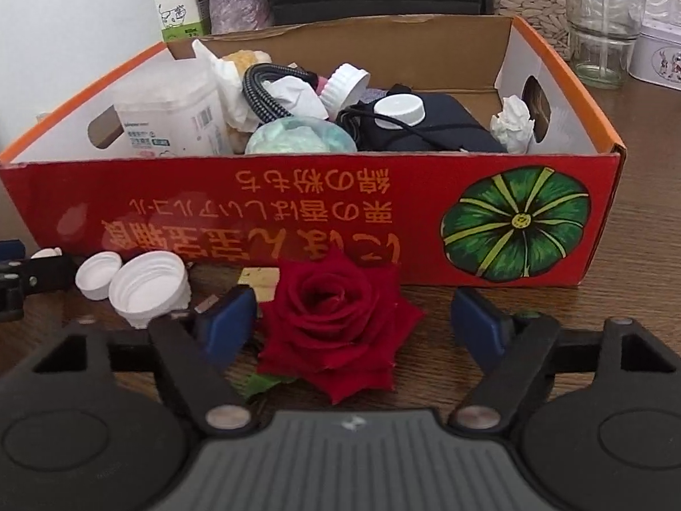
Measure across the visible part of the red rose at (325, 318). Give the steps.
Real span: about 4.8 cm
Edges: (274, 297), (399, 349)
Apparent span = sqrt((399 - 274)^2 + (349 - 297)^2) = 135 px
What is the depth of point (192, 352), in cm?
7.3
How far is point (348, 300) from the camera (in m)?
0.144
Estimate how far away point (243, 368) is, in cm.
15.8
